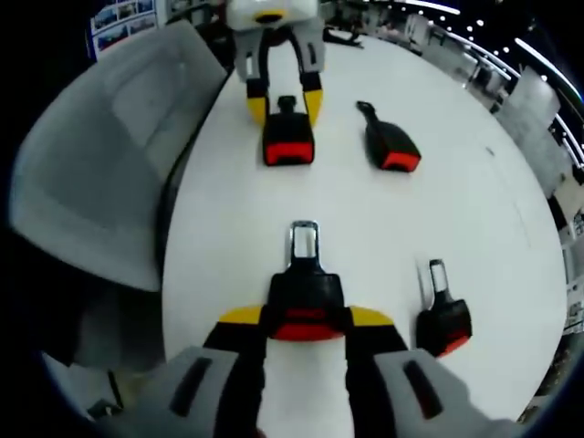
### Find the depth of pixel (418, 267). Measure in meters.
It's roughly 0.152 m from the lens.

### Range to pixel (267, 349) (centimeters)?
Pixel (267, 349) sits about 12.0 cm away.

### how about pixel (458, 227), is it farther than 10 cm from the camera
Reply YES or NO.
YES

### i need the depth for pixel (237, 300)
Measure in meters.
Depth: 0.136 m.

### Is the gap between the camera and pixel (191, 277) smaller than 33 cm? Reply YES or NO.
YES

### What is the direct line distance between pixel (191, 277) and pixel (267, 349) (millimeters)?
My estimate is 85 mm.

